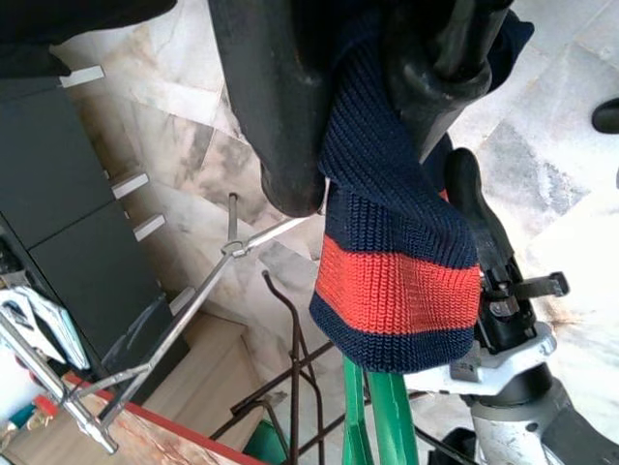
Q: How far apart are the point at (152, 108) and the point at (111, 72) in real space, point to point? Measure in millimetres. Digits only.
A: 178
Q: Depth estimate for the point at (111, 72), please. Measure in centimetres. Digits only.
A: 129.0
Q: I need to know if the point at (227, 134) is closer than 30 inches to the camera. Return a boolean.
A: False
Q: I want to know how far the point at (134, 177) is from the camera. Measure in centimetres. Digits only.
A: 145.2
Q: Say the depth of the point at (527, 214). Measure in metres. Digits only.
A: 0.948
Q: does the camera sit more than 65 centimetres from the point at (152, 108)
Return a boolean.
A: True
